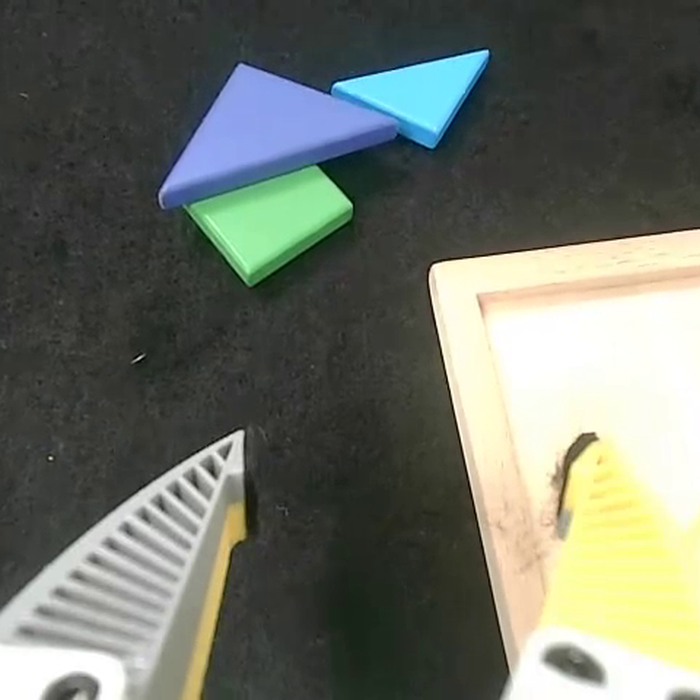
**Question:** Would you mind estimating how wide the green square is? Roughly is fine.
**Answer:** Approximately 0.02 meters

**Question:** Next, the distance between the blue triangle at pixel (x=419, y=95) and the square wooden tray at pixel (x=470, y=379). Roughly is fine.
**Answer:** Approximately 0.08 meters

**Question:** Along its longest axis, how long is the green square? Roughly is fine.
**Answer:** Approximately 0.04 meters

